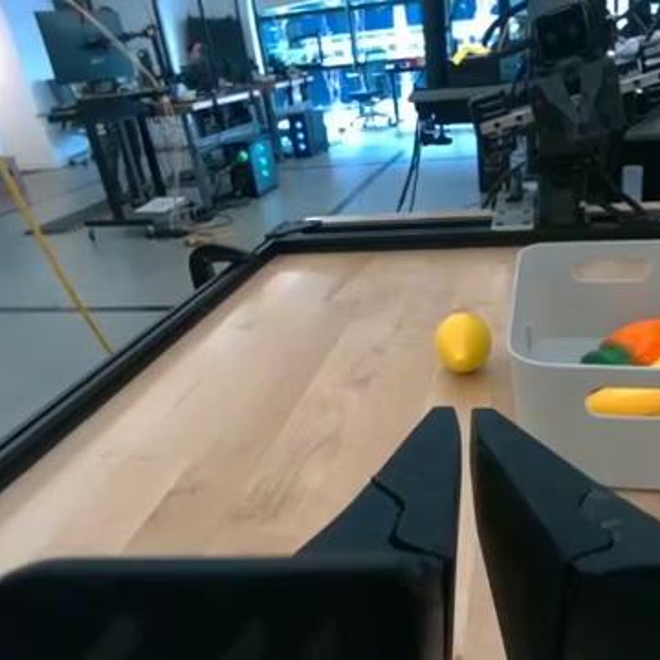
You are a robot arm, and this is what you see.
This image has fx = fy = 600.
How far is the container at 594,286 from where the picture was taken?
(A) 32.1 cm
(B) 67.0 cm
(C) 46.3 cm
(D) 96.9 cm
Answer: C
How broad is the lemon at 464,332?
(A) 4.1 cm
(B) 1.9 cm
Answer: A
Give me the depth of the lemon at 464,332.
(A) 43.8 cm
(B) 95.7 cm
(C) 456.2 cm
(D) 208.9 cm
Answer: A
